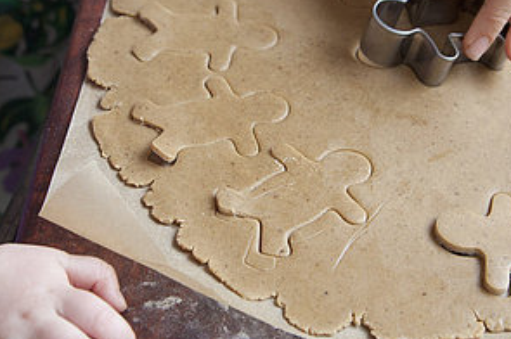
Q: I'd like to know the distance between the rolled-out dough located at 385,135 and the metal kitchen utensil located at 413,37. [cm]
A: 6.3
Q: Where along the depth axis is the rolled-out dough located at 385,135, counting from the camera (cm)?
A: 62.5
